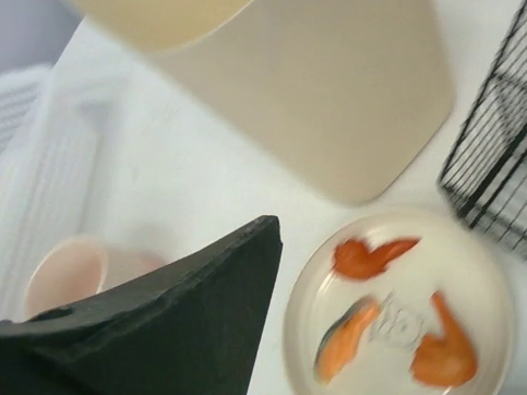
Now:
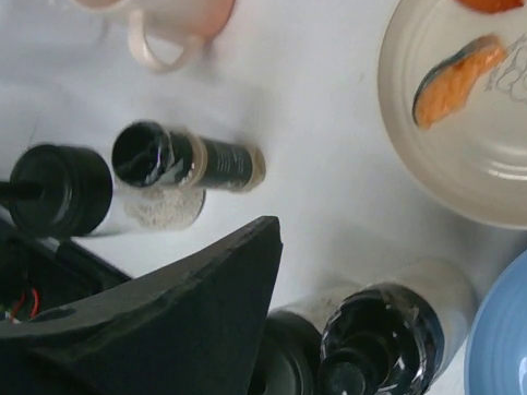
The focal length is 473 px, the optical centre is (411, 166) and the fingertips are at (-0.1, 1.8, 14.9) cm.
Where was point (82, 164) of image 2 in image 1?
out of view
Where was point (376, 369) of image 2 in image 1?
out of view
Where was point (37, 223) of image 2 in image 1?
out of view
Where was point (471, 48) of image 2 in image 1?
[354, 309]
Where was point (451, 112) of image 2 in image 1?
[345, 365]
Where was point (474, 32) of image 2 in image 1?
[354, 296]
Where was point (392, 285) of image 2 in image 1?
out of view
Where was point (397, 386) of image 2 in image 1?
out of view
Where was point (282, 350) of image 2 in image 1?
out of view
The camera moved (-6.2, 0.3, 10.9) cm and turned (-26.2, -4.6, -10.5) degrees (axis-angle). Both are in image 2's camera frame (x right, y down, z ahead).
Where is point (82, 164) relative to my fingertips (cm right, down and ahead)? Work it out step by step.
Same point in image 1: out of view, so can't triangulate
Estimated depth ≈ 29.4 cm
Right of the camera ≈ -20.7 cm
Down from the camera ≈ -0.2 cm
From the fingertips = (right, down, depth) - fingertips = (-20.7, -0.2, 29.4) - (-0.1, 1.8, 14.9) = (-20.6, -2.0, 14.5) cm
Is that point where the fingertips would close? no
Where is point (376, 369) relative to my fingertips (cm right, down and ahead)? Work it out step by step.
Same point in image 1: out of view, so can't triangulate
Estimated depth ≈ 19.4 cm
Right of the camera = (x - centre x) · depth / focal length = (376 - 411) · 19.4 / 473 = -1.4 cm
Down from the camera = (y - centre y) · depth / focal length = (369 - 166) · 19.4 / 473 = 8.3 cm
From the fingertips = (right, down, depth) - fingertips = (-1.4, 8.3, 19.4) - (-0.1, 1.8, 14.9) = (-1.3, 6.5, 4.5) cm
Is that point where the fingertips would close? no
